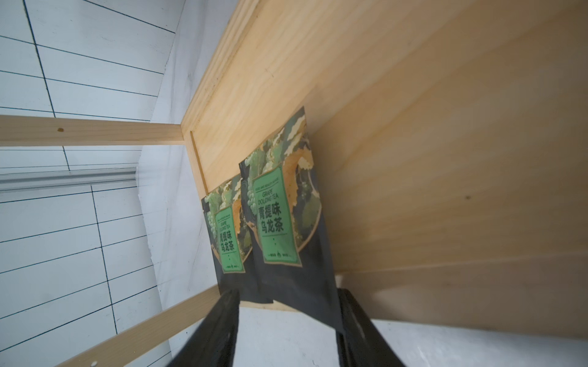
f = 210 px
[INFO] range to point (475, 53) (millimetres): 61
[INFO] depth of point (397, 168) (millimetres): 82
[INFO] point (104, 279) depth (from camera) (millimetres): 516
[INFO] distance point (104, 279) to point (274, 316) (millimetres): 569
